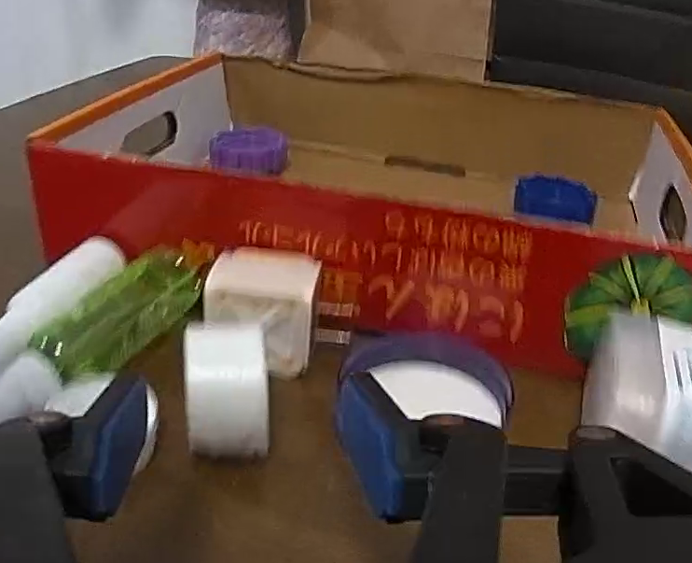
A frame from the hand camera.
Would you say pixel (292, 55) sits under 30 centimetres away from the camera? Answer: No.
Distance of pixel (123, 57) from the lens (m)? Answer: ~0.86 metres.
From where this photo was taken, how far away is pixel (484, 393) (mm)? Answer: ~260 millimetres.
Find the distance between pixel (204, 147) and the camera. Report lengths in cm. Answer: ~48 centimetres.
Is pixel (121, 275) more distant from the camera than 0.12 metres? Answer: Yes.
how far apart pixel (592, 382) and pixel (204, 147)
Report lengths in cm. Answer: ~32 centimetres.
